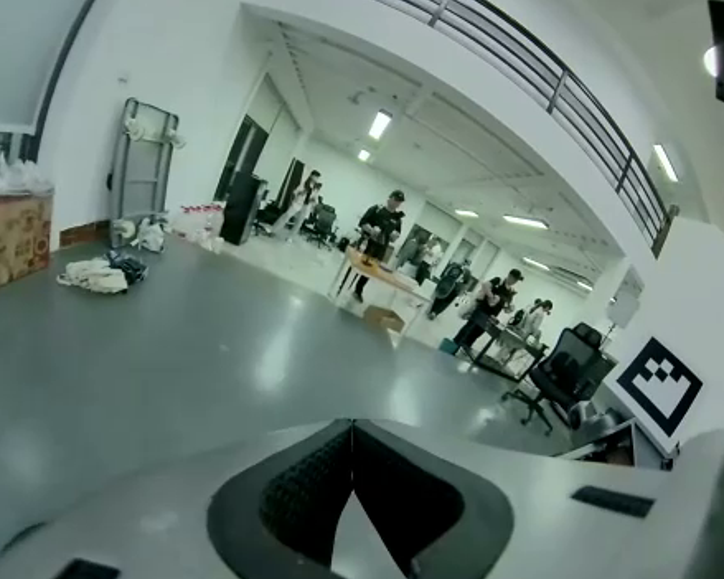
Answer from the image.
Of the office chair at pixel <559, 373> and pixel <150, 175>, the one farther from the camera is the office chair at pixel <559, 373>.
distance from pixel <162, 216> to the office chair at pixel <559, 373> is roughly 4.11 metres
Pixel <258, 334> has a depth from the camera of 1.45 metres.
